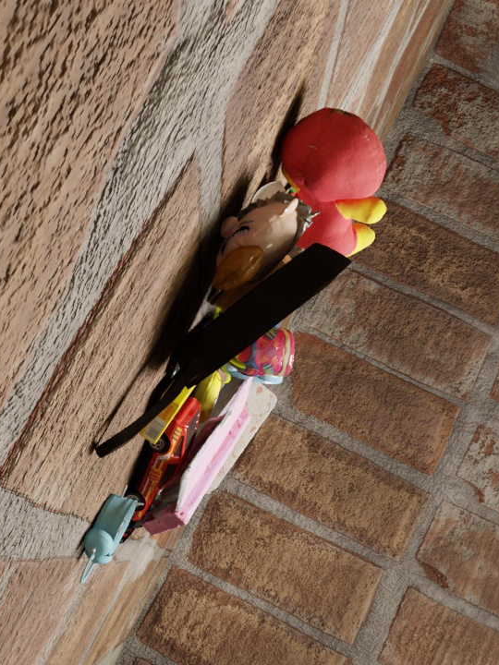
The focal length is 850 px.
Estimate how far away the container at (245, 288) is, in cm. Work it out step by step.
Edge pixels: (210, 303), (292, 258)
True size ≈ 11.7 cm
Apparent size = √((292 − 210)² + (303 − 258)²) = 94 px
Distance = focal length × true size ÷ apparent size = 850 × 11.7 ÷ 94 = 105.8 cm
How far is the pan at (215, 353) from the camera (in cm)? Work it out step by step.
Edge pixels: (94, 449), (343, 254)
True size ≈ 33.6 cm
Apparent size = √((343 − 94)² + (449 − 254)²) = 316 px
Distance = focal length × true size ÷ apparent size = 850 × 33.6 ÷ 316 = 90.4 cm
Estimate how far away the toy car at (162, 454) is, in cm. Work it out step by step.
Edge pixels: (200, 412), (132, 515)
True size ≈ 17.0 cm
Apparent size = √((200 − 132)² + (515 − 412)²) = 123 px
Distance = focal length × true size ÷ apparent size = 850 × 17.0 ÷ 123 = 117.5 cm
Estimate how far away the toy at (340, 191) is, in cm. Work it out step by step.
Edge pixels: (335, 108), (336, 251)
True size ≈ 17.6 cm
Apparent size = √((336 − 335)² + (251 − 108)²) = 143 px
Distance = focal length × true size ÷ apparent size = 850 × 17.6 ÷ 143 = 104.6 cm
